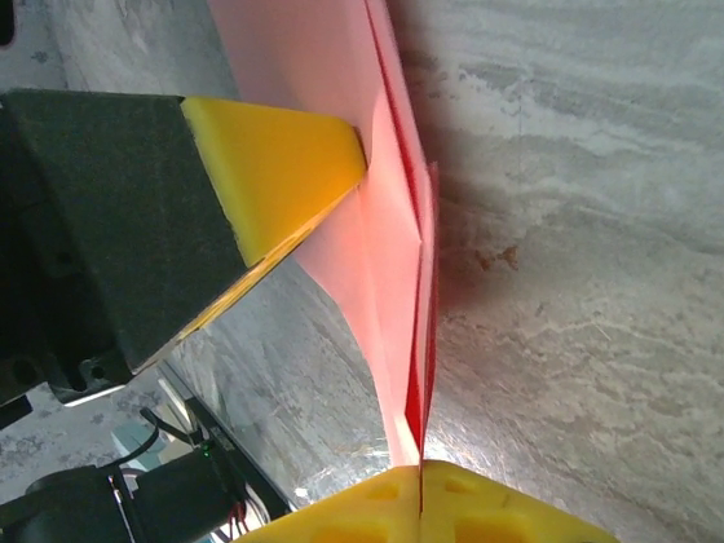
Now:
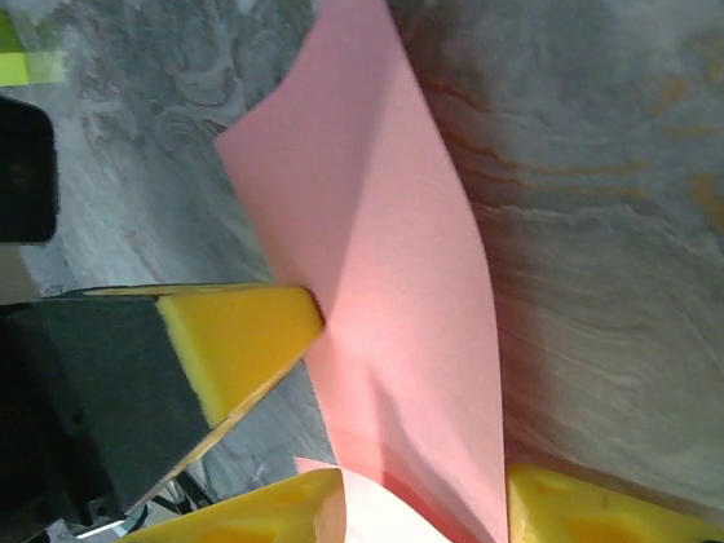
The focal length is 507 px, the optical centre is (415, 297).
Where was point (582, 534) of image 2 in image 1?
on the gripper
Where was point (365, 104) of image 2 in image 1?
out of view
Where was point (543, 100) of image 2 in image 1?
out of view
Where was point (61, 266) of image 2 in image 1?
hidden
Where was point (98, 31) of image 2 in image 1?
out of view
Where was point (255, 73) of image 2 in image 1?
out of view
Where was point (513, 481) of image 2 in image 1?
on the gripper
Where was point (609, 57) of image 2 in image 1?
out of view
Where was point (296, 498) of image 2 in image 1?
on the gripper
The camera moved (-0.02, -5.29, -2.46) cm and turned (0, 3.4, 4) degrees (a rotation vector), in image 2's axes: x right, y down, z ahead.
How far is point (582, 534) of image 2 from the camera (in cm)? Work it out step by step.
Match in image 1: it moves with the camera, so can't triangulate
Estimated depth ~ 7.1 cm
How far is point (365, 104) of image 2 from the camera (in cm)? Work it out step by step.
Match in image 1: out of view, so can't triangulate
Estimated depth ~ 9.9 cm
